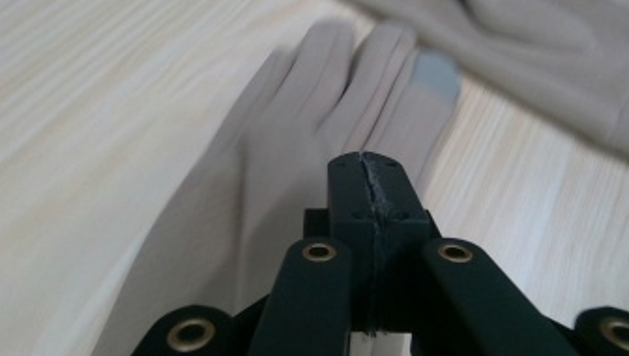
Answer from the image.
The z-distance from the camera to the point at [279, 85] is 6.9 inches.
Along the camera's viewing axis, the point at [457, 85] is 7.1 inches out.
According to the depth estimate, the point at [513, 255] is 5.9 inches from the camera.
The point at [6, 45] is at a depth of 6.9 inches.
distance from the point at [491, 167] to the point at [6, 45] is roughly 8.4 inches
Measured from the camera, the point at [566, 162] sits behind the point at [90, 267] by 1.1 inches.
